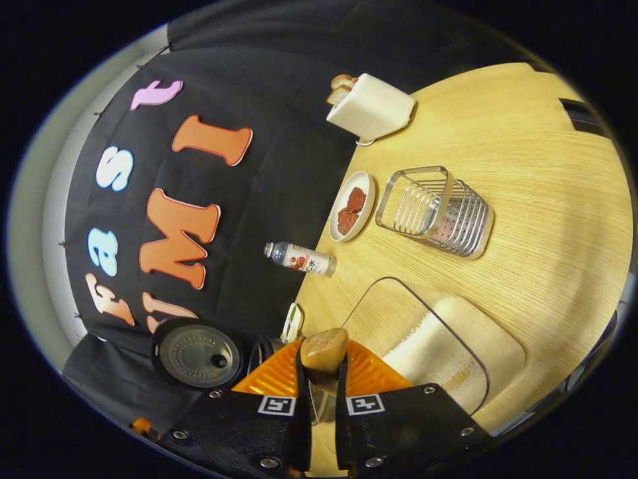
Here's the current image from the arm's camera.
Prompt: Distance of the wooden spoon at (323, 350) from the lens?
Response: 10.1 cm

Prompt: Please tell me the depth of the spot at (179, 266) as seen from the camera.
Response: 68.5 cm

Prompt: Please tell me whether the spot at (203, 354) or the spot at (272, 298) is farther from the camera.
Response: The spot at (272, 298)

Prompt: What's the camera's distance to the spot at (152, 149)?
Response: 54.8 cm

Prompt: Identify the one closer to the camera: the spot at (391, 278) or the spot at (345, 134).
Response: The spot at (391, 278)

